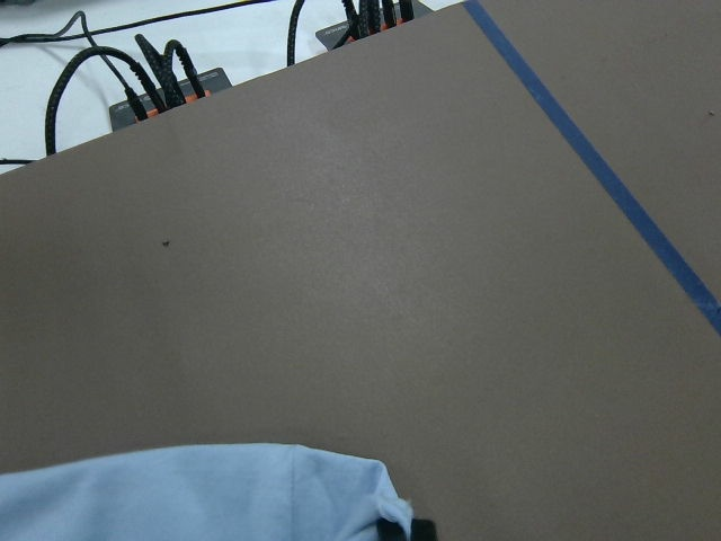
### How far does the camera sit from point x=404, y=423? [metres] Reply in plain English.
Along the camera's viewing axis, point x=404, y=423 is 0.221 meters out.

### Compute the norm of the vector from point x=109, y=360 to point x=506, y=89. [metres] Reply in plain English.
The actual distance between point x=109, y=360 and point x=506, y=89 is close to 0.252 meters.

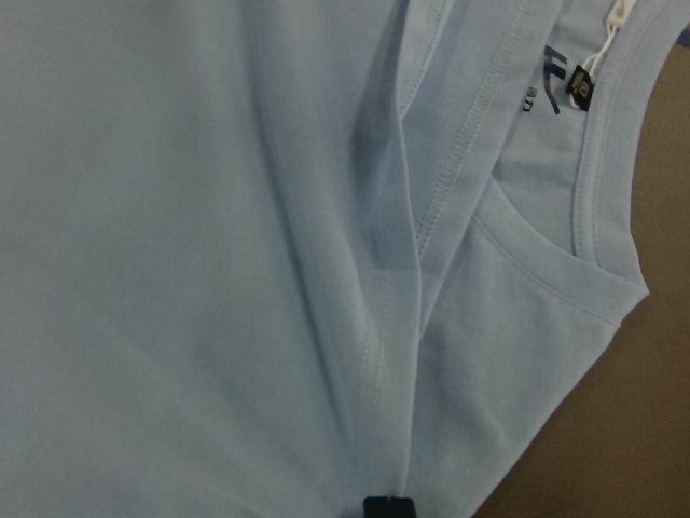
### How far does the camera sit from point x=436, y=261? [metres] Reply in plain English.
Along the camera's viewing axis, point x=436, y=261 is 0.206 meters out.

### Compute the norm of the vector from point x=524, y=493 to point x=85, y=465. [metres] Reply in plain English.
The actual distance between point x=524, y=493 and point x=85, y=465 is close to 0.158 meters.

